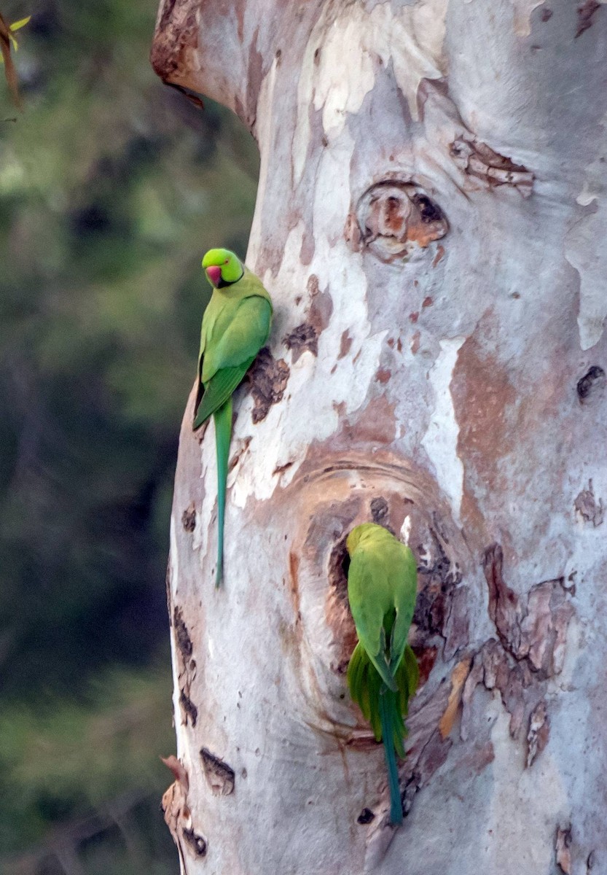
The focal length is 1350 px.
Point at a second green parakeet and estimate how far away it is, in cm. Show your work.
Pixel: (227, 357)
Endpoints: (217, 585), (232, 252)
Size in pixels = sqrt((232 - 217)^2 + (585 - 252)^2) = 333 px
Physical size ≈ 38.0 cm
Depth = focal length * physical size / size in pixels = 1350 * 38.0 / 333 = 154.1 cm
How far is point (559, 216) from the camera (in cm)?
147.7
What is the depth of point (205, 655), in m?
1.52
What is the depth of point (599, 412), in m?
1.51
